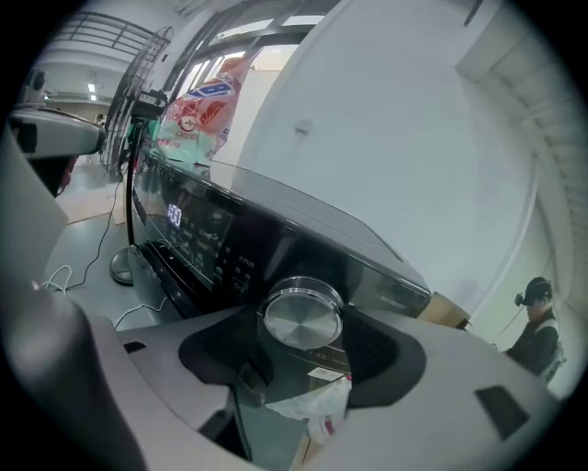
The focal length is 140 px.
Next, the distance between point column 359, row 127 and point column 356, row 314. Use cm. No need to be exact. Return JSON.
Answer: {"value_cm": 97}
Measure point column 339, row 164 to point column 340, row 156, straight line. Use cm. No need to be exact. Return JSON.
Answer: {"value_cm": 5}
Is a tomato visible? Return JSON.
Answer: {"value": false}
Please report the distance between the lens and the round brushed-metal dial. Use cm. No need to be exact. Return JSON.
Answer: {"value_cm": 9}
